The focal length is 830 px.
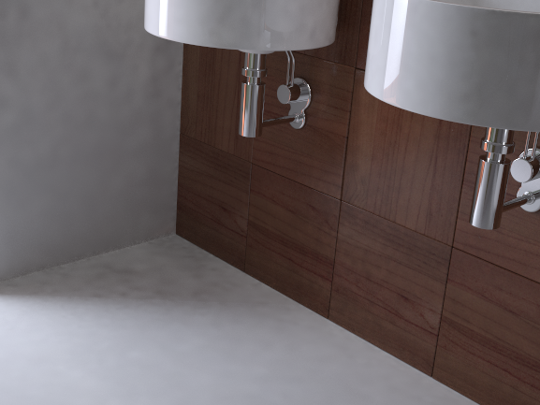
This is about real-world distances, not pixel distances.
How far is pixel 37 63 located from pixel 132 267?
0.61m

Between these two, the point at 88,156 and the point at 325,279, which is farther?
the point at 88,156

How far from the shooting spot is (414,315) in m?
1.87

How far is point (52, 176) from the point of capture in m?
2.14

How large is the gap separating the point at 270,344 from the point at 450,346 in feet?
1.35

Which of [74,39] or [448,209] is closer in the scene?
[448,209]

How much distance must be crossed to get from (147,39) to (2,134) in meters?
0.47

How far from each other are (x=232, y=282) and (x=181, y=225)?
0.33m

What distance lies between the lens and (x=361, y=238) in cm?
194

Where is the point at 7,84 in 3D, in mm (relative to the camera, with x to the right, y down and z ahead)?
(-630, -282, 1966)

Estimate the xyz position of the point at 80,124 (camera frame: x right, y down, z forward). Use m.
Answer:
(-0.49, -0.20, 2.14)

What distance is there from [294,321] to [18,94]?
2.86ft

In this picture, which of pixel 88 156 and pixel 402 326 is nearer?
pixel 402 326

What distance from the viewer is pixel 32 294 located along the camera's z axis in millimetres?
2082

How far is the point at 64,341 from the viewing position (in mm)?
1886

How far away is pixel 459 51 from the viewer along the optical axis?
1.17 m

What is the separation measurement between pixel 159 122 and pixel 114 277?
45 cm

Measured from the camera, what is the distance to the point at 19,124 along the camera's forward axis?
2.02 metres

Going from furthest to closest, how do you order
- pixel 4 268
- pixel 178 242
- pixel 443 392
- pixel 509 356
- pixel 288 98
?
1. pixel 178 242
2. pixel 4 268
3. pixel 288 98
4. pixel 443 392
5. pixel 509 356

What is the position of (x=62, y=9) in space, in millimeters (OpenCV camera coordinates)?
(-508, -471, 2001)

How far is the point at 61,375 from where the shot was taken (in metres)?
1.76

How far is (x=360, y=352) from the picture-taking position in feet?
6.38

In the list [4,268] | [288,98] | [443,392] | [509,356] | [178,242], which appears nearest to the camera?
[509,356]
